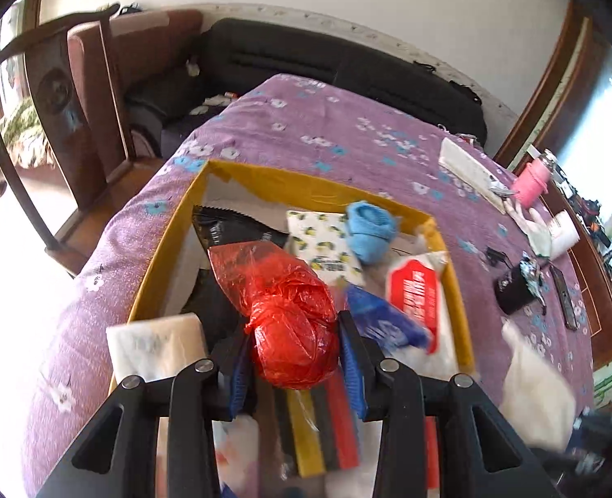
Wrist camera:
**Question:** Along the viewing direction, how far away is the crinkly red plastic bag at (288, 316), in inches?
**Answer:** 3.7 inches.

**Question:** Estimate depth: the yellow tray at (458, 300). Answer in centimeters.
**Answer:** The yellow tray at (458, 300) sits about 18.1 centimeters away.

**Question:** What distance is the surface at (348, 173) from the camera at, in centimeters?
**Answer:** Around 29.2 centimeters.

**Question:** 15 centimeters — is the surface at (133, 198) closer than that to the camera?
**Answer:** no

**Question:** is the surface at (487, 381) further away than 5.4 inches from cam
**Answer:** yes

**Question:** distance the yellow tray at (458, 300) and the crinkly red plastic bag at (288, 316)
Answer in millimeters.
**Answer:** About 161 millimeters apart.

